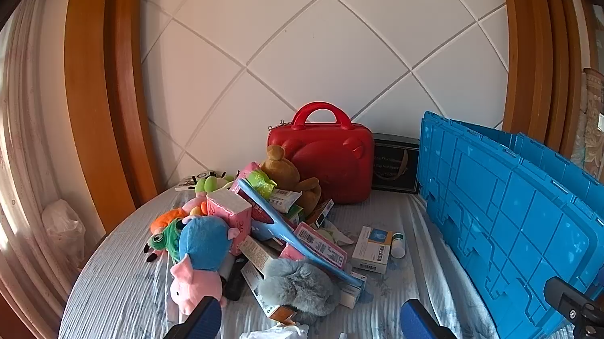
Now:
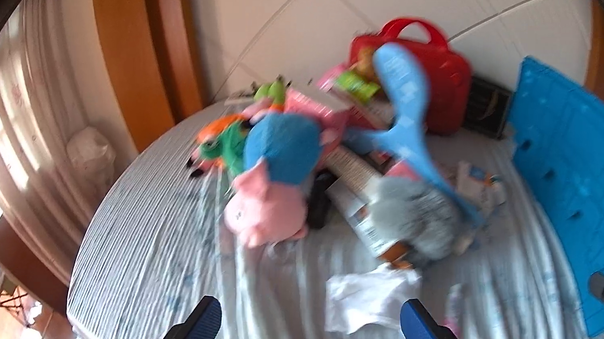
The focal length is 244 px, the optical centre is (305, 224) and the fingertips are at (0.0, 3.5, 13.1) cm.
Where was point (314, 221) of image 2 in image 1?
[230, 295]
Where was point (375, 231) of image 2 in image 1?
[264, 300]
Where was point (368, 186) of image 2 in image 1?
[264, 266]
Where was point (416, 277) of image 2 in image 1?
[301, 330]
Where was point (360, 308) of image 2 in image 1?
out of view
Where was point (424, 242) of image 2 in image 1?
[299, 305]
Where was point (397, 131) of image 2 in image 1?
[277, 225]
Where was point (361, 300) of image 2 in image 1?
out of view
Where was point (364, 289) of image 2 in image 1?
out of view
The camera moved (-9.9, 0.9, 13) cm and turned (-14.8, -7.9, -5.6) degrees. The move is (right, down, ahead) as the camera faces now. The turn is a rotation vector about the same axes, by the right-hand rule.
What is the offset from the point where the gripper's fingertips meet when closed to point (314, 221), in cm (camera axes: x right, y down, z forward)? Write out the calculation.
In image 1: (230, 295)
Lens distortion: too large to triangulate
Depth ≈ 35.3 cm
Right of the camera = (x - centre x) · depth / focal length = (314 - 305) · 35.3 / 244 = 1.3 cm
Down from the camera = (y - centre y) · depth / focal length = (221 - 224) · 35.3 / 244 = -0.4 cm
From the fingertips = (right, down, depth) - fingertips = (1.3, -0.4, 35.3) - (0.0, 3.5, 13.1) = (1.3, -3.9, 22.2) cm
Would the fingertips close on that exact spot? no
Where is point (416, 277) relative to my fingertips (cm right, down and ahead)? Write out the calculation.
In image 1: (301, 330)
Lens distortion: too large to triangulate
Depth ≈ 26.8 cm
Right of the camera ≈ 13.4 cm
Down from the camera ≈ 6.4 cm
From the fingertips = (right, down, depth) - fingertips = (13.4, 6.4, 26.8) - (0.0, 3.5, 13.1) = (13.4, 2.9, 13.7) cm
Would the fingertips close on that exact spot? no
